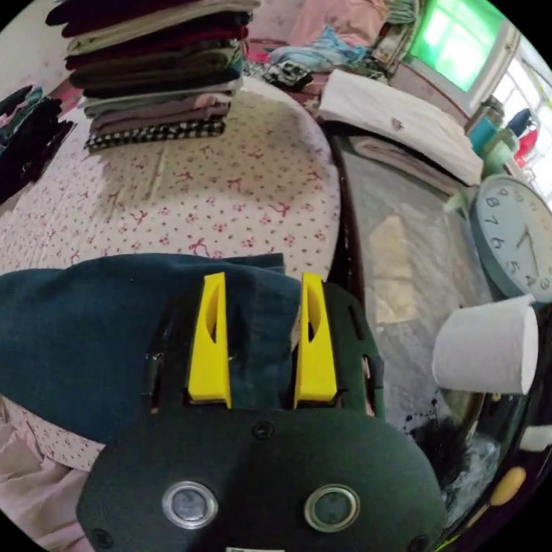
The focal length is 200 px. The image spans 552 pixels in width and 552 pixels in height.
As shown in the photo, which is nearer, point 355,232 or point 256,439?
point 256,439

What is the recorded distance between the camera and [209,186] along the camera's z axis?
0.272 metres

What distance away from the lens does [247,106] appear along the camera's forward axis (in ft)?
1.192

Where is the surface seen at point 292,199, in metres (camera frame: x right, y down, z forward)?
(0.026, -0.113, 0.283)

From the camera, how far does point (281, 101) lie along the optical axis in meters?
0.388

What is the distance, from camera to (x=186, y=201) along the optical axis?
259 mm

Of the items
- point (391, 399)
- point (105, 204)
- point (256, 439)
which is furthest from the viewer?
point (105, 204)

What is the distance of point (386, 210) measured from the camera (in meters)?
0.266

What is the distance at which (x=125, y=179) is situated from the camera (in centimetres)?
25.9

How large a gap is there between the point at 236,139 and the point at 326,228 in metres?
0.240

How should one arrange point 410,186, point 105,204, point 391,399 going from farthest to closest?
point 410,186
point 105,204
point 391,399

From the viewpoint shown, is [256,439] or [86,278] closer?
[256,439]

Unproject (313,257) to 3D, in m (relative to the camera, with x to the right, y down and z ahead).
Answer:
(0.050, -0.024, 0.259)

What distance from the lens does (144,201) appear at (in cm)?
25.0

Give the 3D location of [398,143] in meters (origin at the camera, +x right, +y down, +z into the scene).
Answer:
(0.224, -0.233, 0.272)

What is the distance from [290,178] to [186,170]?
17.2cm

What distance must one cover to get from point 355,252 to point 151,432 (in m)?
0.268

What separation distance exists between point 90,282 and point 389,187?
0.466 m

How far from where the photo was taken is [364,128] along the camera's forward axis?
253 mm

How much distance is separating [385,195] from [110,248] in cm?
42.2

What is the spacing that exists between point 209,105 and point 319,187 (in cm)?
24.3

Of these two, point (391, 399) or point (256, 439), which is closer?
point (256, 439)

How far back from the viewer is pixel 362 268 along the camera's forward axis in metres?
0.232
